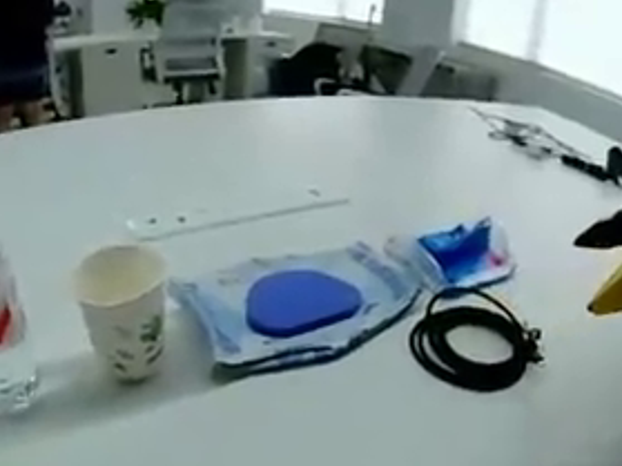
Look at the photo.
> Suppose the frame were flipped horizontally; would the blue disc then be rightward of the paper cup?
no
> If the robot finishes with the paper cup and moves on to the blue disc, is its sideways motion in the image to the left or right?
right
